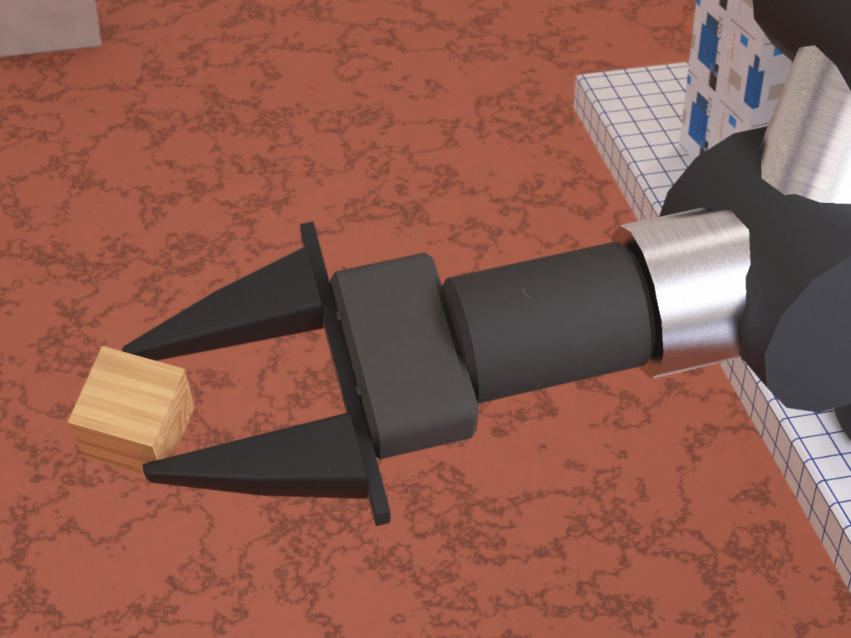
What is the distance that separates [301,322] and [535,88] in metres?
2.17

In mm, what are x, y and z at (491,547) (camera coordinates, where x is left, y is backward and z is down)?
(-82, -1870, 282)

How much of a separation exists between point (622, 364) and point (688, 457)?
1.42m

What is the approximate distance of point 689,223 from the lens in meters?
0.61

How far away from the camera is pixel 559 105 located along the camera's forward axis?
2679 mm

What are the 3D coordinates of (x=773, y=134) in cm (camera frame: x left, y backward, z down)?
(-14.1, -61.4, -7.5)

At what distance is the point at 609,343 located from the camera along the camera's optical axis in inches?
23.42

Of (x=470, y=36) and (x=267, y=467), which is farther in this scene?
(x=470, y=36)

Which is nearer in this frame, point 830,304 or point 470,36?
point 830,304

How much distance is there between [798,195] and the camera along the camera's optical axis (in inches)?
23.54

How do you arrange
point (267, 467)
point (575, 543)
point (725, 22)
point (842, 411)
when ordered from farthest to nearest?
point (575, 543) → point (725, 22) → point (842, 411) → point (267, 467)

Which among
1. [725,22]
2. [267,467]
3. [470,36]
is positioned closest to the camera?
[267,467]

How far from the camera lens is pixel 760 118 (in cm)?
91.4

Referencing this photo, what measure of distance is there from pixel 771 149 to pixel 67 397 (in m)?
1.61

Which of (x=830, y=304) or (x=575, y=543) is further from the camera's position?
(x=575, y=543)

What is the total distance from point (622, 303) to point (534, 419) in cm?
146.4

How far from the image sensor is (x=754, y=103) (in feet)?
2.97

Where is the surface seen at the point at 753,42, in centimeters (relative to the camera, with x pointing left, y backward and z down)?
(-19.2, -88.7, -16.2)

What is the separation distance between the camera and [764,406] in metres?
0.82

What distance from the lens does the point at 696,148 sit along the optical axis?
0.98 meters

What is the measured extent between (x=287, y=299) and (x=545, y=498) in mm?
1366

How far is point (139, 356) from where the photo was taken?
23.01 inches

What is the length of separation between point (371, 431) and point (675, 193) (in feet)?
0.55
